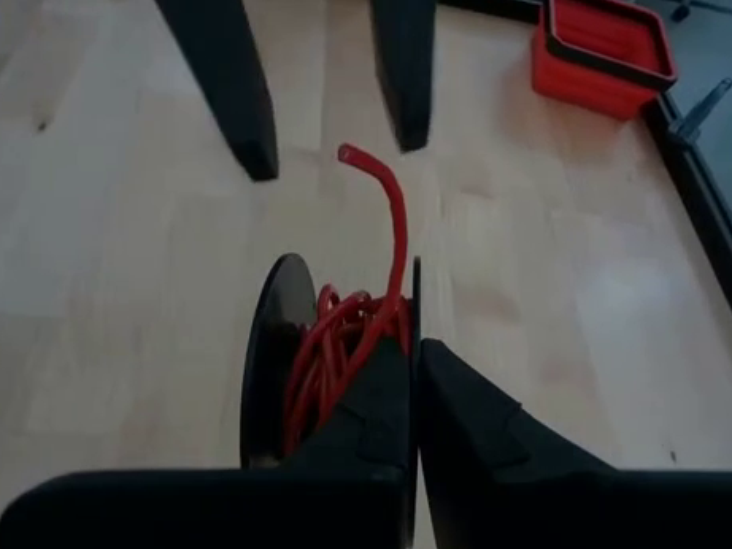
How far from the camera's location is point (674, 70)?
1.383ft

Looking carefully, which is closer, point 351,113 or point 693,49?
point 351,113

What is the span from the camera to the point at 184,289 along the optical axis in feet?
0.914

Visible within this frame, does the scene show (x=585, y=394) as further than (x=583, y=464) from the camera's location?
Yes

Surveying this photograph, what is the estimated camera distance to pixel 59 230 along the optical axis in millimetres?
281

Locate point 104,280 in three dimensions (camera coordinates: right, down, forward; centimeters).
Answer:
(-14.0, 0.3, 27.1)

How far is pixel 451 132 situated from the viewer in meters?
0.399

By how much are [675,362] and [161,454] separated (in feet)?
1.001

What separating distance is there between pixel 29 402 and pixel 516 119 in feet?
1.271

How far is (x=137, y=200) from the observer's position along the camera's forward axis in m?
0.302

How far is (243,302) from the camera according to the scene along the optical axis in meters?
0.282

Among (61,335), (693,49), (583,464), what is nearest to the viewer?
(583,464)

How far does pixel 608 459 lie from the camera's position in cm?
27.9

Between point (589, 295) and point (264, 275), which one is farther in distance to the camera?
point (589, 295)

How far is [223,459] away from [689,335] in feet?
0.993

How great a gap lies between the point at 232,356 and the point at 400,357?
7.51 inches

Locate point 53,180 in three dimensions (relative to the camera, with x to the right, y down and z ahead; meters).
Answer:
(-0.183, -0.055, 0.297)

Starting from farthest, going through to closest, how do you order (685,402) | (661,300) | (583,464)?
(661,300) > (685,402) > (583,464)

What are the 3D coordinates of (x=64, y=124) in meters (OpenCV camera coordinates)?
(-0.191, -0.095, 0.321)

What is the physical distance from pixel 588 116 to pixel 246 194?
1.021 feet

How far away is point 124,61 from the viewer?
1.191 ft

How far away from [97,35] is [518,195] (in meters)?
0.329

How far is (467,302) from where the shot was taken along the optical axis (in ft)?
1.035
